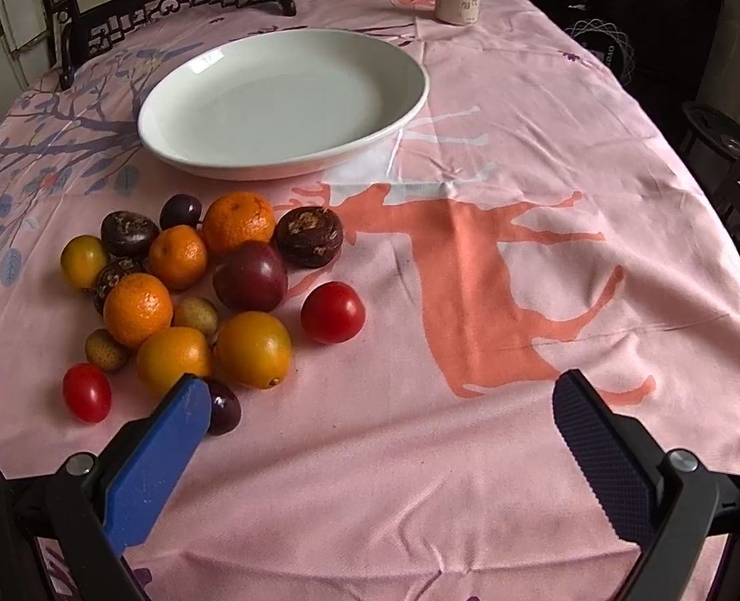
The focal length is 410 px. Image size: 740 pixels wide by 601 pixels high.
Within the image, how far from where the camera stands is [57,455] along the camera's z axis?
163 millimetres

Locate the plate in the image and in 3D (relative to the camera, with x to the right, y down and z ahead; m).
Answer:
[284, 103], at (-0.079, -0.175, 0.334)

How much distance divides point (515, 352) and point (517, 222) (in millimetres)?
91

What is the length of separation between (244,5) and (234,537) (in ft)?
2.31

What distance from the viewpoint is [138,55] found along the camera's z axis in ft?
1.45

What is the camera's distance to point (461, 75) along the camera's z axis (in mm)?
369

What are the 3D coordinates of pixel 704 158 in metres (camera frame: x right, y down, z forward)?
(1.134, -0.447, 0.984)

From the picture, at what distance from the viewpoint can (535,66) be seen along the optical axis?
0.38 meters

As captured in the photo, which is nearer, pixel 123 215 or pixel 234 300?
pixel 234 300

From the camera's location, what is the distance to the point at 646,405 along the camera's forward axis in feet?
0.59

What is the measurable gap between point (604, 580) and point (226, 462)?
183 mm

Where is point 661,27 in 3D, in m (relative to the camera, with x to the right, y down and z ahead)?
(0.978, -0.886, 0.880)

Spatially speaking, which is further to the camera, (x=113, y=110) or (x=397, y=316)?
(x=113, y=110)

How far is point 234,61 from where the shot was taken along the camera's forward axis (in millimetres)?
364

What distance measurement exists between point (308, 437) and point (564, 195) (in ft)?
0.77

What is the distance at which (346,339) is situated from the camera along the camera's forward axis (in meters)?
0.20

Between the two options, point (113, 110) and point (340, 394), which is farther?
point (113, 110)

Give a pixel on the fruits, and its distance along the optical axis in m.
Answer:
[198, 316], 0.201 m

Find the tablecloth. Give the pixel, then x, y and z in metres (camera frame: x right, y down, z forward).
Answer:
(524,457), at (0.069, 0.073, 0.168)

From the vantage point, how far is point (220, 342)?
0.18 meters
